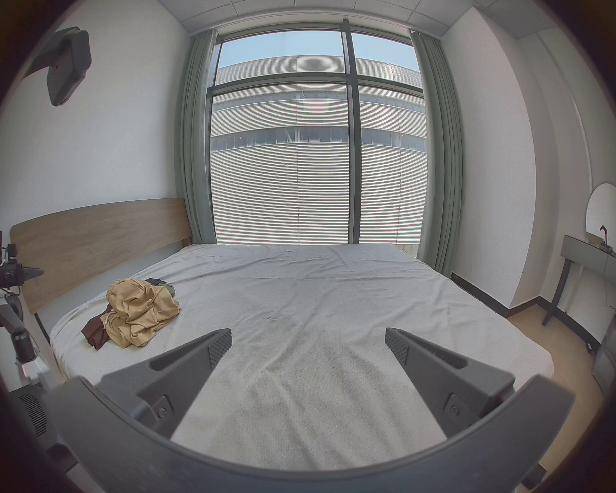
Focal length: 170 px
Measured from the camera, the spot at pixel (286, 193) is 1.5 m away.
From the lens, the spot at pixel (415, 217) is about 1.5 m away.
The camera is separated from the spot at pixel (358, 287) by 0.7 m.
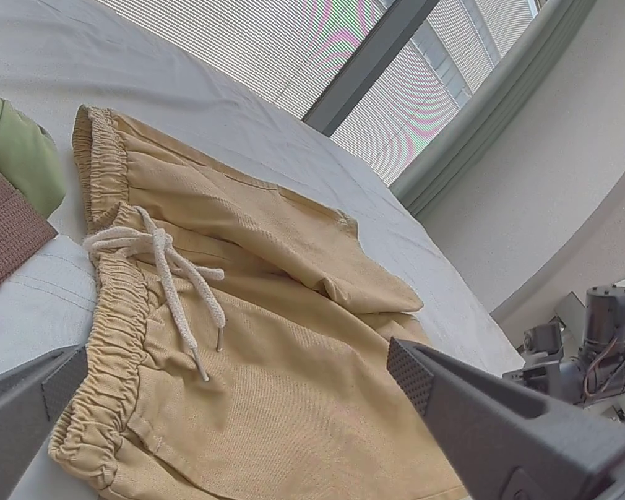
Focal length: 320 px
Measured from the camera, the spot at pixel (221, 21) is 1.0 m away.
From the lens, the spot at pixel (262, 122) is about 0.8 m away.
The camera is separated from the spot at pixel (323, 13) by 1.1 m.
